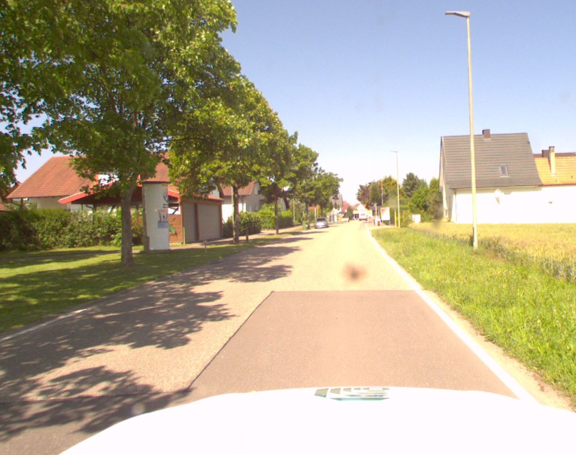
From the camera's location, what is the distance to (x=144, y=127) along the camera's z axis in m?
16.6

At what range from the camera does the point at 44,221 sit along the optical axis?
28972 millimetres

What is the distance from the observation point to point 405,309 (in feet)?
24.1

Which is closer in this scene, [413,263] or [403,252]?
[413,263]

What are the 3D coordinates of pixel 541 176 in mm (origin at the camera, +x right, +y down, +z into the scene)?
(26355, -5194, 44553)

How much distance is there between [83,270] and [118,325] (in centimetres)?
925

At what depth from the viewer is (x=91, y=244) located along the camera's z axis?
1150 inches

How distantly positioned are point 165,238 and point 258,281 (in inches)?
483

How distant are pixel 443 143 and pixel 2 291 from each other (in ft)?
149

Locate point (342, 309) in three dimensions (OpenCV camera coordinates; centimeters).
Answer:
(92, 130, 743)

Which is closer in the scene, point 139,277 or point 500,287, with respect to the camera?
point 500,287

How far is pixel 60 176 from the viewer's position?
46086mm

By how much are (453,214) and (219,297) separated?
4122cm

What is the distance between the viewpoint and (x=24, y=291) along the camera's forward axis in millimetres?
11382

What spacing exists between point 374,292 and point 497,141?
45.4 m

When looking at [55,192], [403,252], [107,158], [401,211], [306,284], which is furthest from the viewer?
[401,211]

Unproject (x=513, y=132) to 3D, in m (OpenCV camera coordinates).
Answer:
(24.99, -10.30, 47.72)

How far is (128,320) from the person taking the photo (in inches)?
301

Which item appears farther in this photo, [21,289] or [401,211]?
[401,211]

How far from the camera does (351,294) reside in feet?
28.6

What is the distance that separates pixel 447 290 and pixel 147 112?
12.4m

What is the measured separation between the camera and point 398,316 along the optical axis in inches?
269

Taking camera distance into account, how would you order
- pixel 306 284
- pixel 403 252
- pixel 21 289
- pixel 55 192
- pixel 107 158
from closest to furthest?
pixel 306 284 → pixel 21 289 → pixel 107 158 → pixel 403 252 → pixel 55 192
